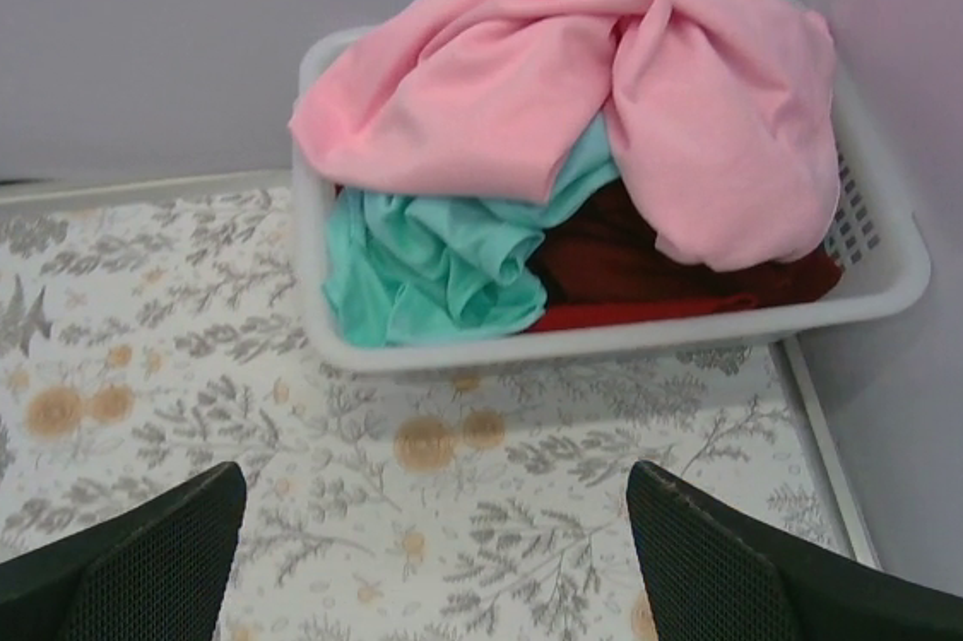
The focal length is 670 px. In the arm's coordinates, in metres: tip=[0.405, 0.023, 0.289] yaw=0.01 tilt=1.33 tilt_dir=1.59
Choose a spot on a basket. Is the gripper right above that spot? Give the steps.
Basket: at (874, 240)
Where the gripper would land: (462, 628)
Offset right in the image ≈ 0.244 m
Offset up in the image ≈ 0.200 m
Image right, in the arm's axes = (cos(yaw), sin(yaw)) = (cos(0.01), sin(0.01)) = (1.000, 0.010)
Image up, in the arm's axes = (-sin(yaw), cos(yaw)) = (-0.010, 1.000)
Move = offset right × image right + offset up × image up = 0.244 × (1.000, 0.010) + 0.200 × (-0.010, 1.000) = (0.242, 0.202) m
Target = tip + move = (0.405, 0.023) + (0.242, 0.202) = (0.647, 0.225) m
Distance to move = √(0.242² + 0.202²) = 0.315 m
Lined up (within 0.02 m)? 0.315 ≥ 0.02, so no
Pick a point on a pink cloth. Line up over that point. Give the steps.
Pink cloth: at (467, 98)
Where the gripper would land: (462, 628)
Offset right in the image ≈ 0.010 m
Offset up in the image ≈ 0.227 m
Image right, in the arm's axes = (cos(yaw), sin(yaw)) = (cos(0.01), sin(0.01)) = (1.000, 0.010)
Image up, in the arm's axes = (-sin(yaw), cos(yaw)) = (-0.010, 1.000)
Move = offset right × image right + offset up × image up = 0.010 × (1.000, 0.010) + 0.227 × (-0.010, 1.000) = (0.008, 0.227) m
Target = tip + move = (0.405, 0.023) + (0.008, 0.227) = (0.413, 0.250) m
Distance to move = √(0.008² + 0.227²) = 0.227 m
Lined up before moving (within 0.02 m)? 0.227 ≥ 0.02, so no
